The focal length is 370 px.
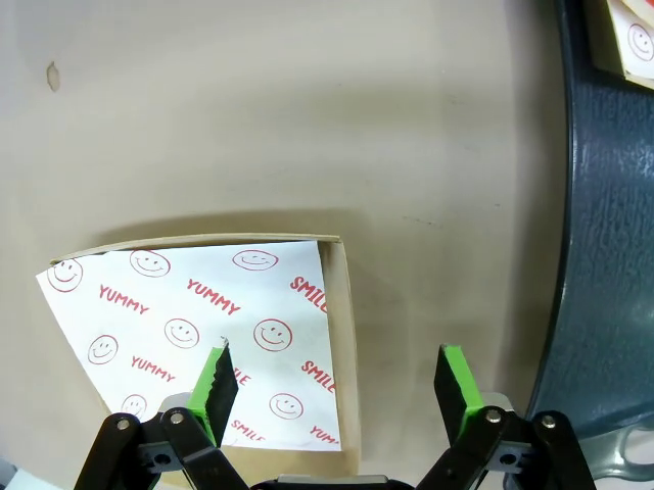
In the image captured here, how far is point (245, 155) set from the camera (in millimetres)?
143

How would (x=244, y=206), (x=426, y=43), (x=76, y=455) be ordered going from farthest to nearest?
(x=76, y=455) → (x=244, y=206) → (x=426, y=43)

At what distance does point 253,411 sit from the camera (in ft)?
0.60

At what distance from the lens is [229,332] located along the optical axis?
168 mm

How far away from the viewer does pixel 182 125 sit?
0.14 m

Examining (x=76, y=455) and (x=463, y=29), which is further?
(x=76, y=455)

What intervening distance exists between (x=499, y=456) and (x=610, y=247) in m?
0.11

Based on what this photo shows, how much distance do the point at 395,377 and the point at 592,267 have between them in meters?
0.11

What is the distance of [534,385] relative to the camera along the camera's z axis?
158 mm

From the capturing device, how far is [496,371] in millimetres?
164

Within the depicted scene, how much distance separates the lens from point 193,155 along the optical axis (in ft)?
0.47

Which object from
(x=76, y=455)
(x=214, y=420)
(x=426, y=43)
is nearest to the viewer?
(x=214, y=420)

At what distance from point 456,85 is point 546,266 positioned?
0.09 m

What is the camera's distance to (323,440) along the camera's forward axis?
186 millimetres

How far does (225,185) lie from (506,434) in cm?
13.5

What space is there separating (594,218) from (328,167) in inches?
4.62

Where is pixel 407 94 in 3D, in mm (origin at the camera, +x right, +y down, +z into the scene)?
(30, -61, 131)

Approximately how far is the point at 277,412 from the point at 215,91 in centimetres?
15.8

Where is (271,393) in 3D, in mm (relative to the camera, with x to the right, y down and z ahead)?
(-29, 71, 178)

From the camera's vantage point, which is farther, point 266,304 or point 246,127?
point 266,304

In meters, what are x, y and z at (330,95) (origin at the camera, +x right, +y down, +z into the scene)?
(0.001, -0.060, 0.133)

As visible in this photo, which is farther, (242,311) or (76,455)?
(76,455)

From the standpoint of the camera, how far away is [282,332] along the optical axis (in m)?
0.17
